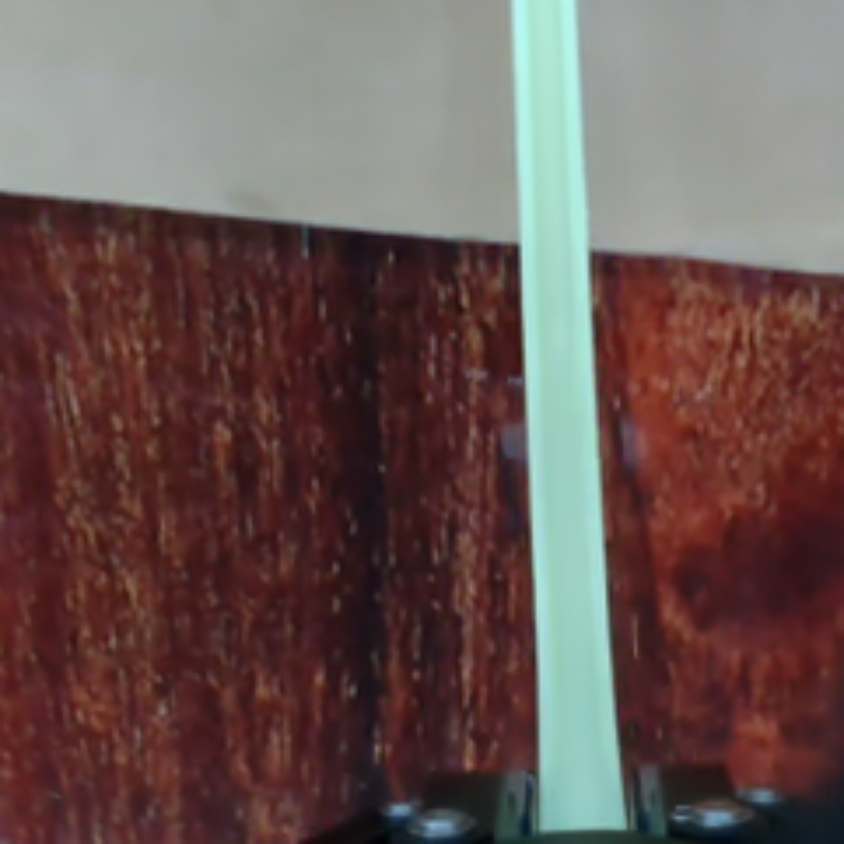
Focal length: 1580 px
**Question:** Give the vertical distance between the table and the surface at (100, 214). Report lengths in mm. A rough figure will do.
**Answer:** 0 mm

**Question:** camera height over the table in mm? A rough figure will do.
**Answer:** 319 mm

